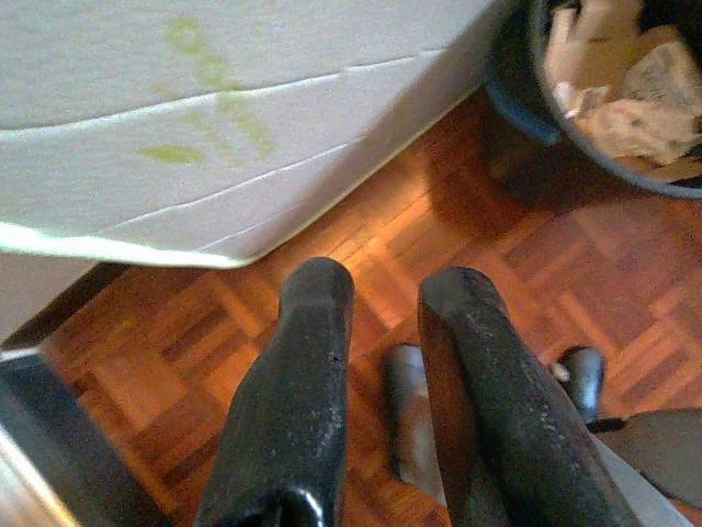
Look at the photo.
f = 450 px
Along the camera's viewing axis, the surface at (99, 66) is 14 centimeters out.
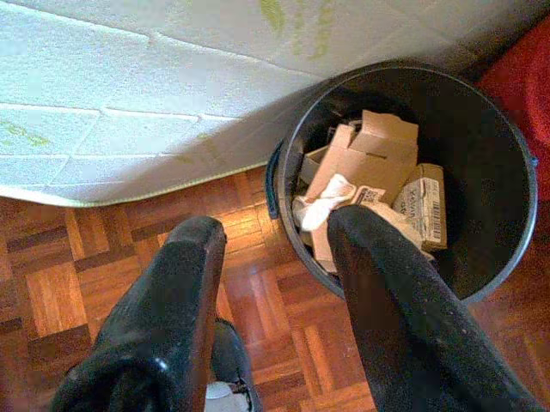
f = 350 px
Along the camera's viewing axis, the surface at (174, 55) is 28 centimeters out.
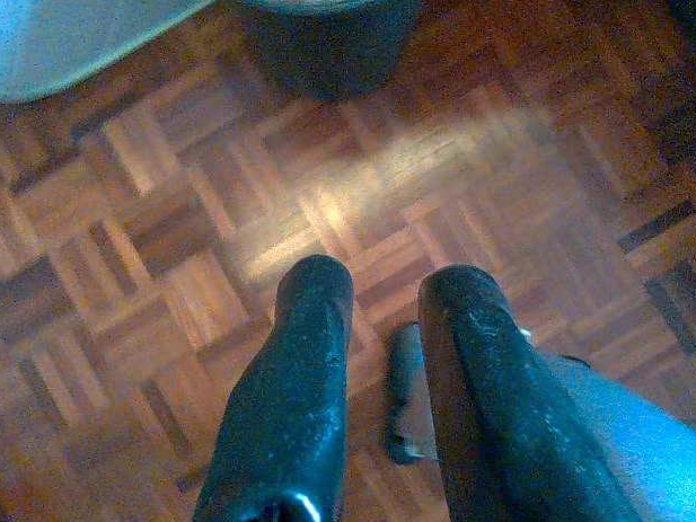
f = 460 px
Along the camera's viewing axis, the surface at (394, 452) is 62 centimeters out.
